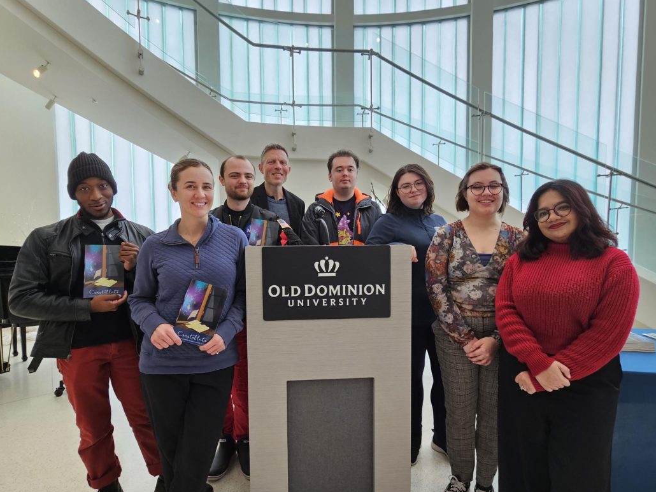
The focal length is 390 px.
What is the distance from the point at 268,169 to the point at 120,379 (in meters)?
1.43

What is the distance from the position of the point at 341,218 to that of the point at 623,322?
4.90ft

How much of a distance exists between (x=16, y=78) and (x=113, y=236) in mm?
3597

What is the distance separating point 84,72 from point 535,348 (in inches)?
171

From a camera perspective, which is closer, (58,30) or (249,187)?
(249,187)

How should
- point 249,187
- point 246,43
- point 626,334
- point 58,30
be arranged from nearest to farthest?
point 626,334 < point 249,187 < point 58,30 < point 246,43

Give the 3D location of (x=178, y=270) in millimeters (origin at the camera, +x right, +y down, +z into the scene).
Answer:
(-556, 91, 1460)

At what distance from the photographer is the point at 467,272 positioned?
5.58 feet

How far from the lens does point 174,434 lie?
1465mm

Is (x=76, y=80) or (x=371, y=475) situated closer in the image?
(x=371, y=475)

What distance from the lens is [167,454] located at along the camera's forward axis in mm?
1472

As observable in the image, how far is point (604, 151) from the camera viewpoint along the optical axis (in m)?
4.38

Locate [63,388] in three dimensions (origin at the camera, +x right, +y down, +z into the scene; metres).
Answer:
(-2.20, 1.19, 3.25)

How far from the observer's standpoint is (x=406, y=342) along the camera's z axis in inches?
61.4

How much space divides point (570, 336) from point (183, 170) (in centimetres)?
153

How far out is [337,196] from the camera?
248cm

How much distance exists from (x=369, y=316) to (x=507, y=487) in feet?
2.68

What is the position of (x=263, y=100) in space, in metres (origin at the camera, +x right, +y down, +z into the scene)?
(-0.79, -1.76, 4.83)

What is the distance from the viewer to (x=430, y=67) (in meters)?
5.34

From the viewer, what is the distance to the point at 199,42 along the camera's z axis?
4.74 metres

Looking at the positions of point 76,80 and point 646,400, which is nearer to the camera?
point 646,400

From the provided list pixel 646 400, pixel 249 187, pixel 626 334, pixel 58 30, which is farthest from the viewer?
pixel 58 30

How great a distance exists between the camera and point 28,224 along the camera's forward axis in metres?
6.14
